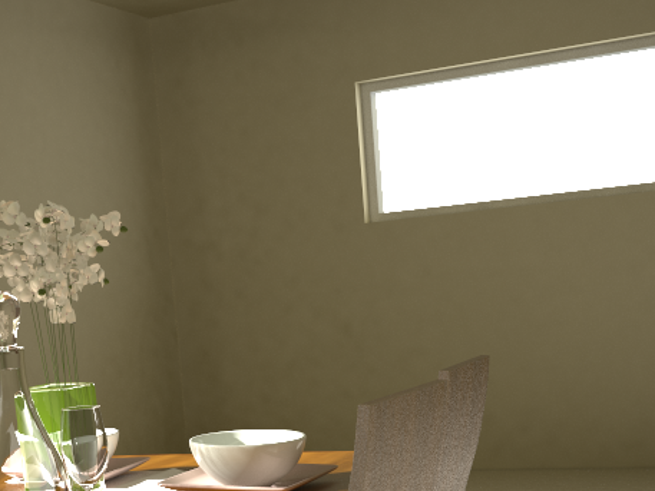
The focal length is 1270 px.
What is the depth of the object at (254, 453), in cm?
253.5
